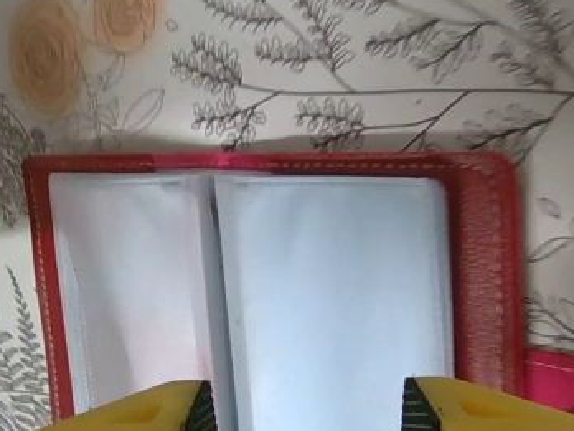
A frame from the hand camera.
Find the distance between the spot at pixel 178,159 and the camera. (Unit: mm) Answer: Estimated at 180 millimetres.
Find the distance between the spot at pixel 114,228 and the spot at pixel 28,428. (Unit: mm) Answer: Roughly 114 millimetres.
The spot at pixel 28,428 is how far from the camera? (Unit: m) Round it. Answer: I'd say 0.26 metres.
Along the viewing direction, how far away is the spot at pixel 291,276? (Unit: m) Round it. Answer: Estimated at 0.16 metres.
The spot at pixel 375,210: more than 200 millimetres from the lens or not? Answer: No
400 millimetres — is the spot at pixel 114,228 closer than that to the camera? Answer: Yes
